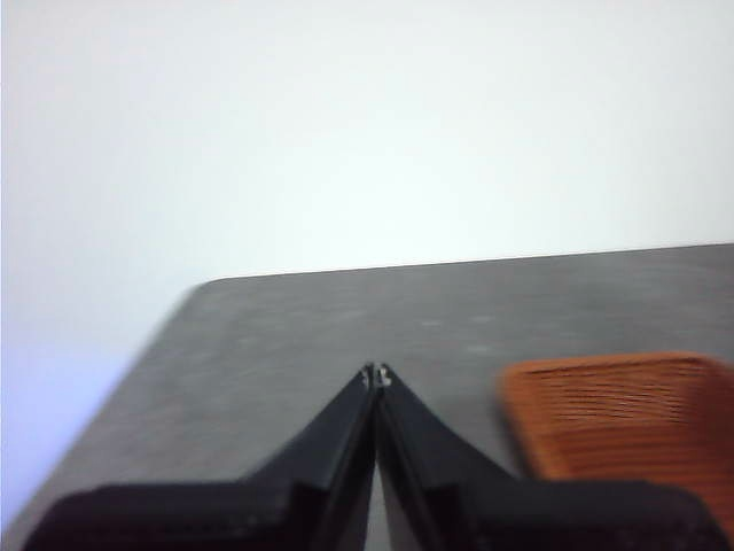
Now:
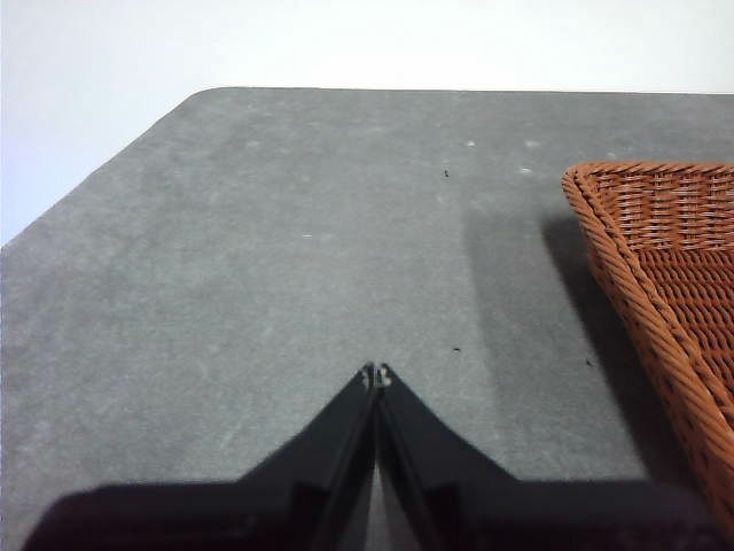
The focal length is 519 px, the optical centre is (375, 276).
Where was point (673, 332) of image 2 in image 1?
hidden
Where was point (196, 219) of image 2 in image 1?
[202, 428]
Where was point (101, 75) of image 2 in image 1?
[112, 277]
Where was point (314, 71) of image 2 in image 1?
[296, 260]
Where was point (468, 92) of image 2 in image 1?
[428, 266]
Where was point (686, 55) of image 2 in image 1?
[605, 225]
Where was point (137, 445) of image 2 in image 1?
out of view
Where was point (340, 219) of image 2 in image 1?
hidden
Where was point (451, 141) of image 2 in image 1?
[415, 322]
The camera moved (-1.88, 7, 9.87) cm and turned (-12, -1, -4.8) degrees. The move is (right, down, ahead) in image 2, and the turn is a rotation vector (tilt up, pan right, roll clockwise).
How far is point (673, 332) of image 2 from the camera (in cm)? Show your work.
In image 1: hidden, so can't triangulate
Depth by eye ~ 23.0 cm
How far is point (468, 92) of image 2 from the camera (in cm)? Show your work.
In image 1: (428, 266)
Lens distortion: small
With the camera's turn undone = (428, 266) rotated by (12, 1, 4.8) degrees = (444, 160)
Shift in y = 160 - 92 = 68 px
Pixels from centre = 160 - 276 = -116 px
Depth = (focal length * move down - pixels from centre * move ahead) / shift = (519 * 7 - (-116) * 9.87) / 68 = (3633 - (-1144.92)) / 68 = 4777.92 / 68 = 70.3 cm
